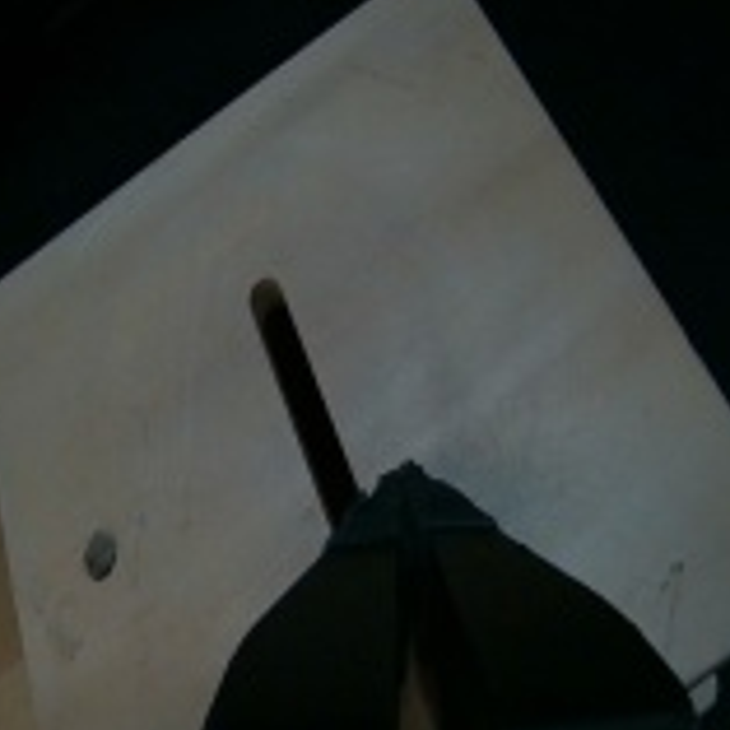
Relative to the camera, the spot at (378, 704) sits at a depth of 75 millimetres.
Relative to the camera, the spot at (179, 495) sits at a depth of 153 millimetres.
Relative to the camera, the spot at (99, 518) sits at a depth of 156 millimetres.
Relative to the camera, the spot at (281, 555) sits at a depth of 143 millimetres.
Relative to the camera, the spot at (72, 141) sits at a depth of 365 millimetres.
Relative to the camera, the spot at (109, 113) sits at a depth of 365 millimetres.
